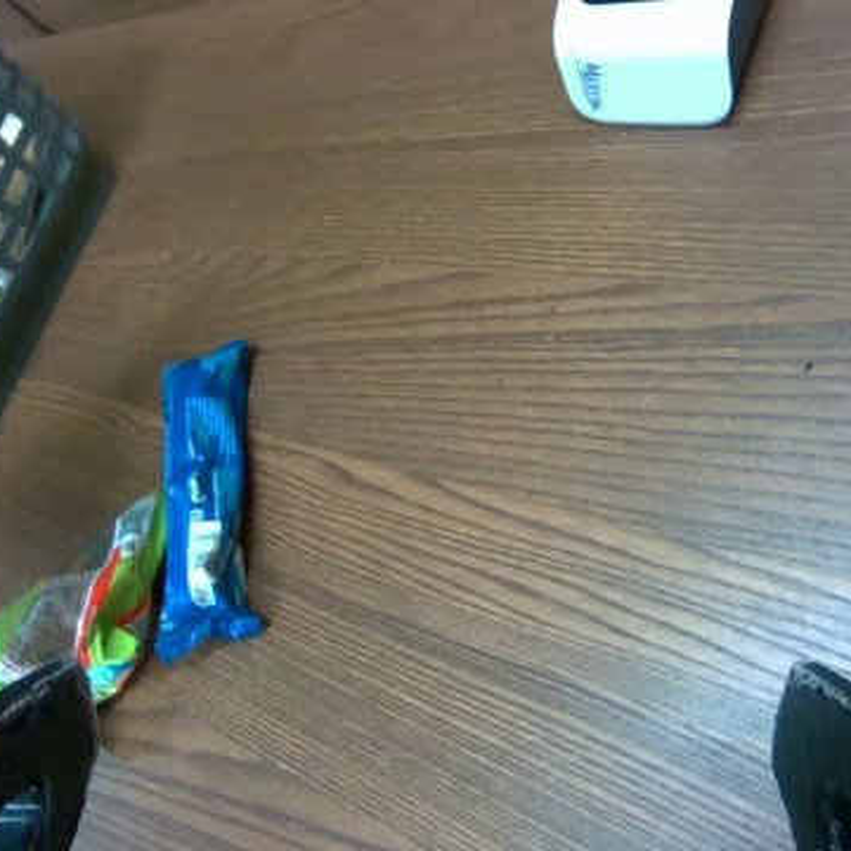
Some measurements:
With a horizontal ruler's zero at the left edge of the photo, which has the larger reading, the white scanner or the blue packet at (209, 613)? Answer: the white scanner
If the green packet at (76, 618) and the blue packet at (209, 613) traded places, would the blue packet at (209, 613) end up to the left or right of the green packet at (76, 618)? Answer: left
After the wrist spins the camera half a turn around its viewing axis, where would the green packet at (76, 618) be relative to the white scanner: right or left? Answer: right
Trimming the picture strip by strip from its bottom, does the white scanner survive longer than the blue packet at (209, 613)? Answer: yes
